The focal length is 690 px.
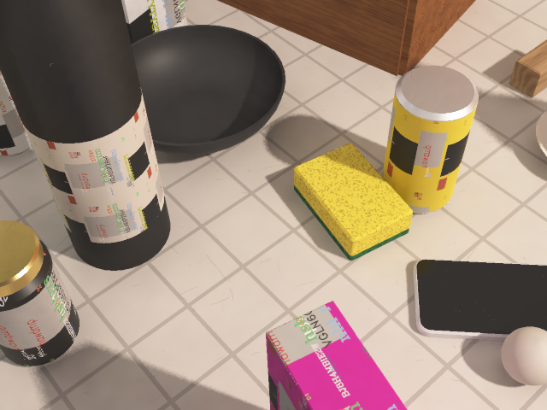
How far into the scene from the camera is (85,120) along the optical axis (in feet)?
1.505

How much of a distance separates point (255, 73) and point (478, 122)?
235mm

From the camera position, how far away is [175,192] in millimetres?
647

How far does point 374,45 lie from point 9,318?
0.464 meters

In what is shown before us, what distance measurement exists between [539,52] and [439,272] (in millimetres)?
291

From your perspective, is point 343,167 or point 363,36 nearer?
point 343,167

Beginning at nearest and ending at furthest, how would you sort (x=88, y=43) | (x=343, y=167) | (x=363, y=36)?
(x=88, y=43) < (x=343, y=167) < (x=363, y=36)

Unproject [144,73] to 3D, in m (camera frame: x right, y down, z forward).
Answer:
(-0.136, -0.139, 0.726)

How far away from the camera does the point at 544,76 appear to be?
0.703m

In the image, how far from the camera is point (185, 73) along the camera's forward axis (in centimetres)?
74.2

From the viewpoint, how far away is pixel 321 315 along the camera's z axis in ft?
1.165

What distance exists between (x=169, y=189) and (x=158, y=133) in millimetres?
72

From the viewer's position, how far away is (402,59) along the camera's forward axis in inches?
28.76

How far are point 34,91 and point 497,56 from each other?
525mm

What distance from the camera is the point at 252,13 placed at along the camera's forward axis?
0.821m

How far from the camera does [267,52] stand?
0.709 m

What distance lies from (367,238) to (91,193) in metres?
0.228

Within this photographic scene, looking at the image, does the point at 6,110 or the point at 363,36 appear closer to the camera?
the point at 6,110

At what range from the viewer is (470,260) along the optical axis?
1.910 ft

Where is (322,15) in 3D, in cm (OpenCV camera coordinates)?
(5.4, -20.8, 75.5)

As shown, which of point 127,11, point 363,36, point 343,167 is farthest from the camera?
point 363,36

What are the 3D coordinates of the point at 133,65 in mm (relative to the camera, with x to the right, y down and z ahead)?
(-97, -97, 476)
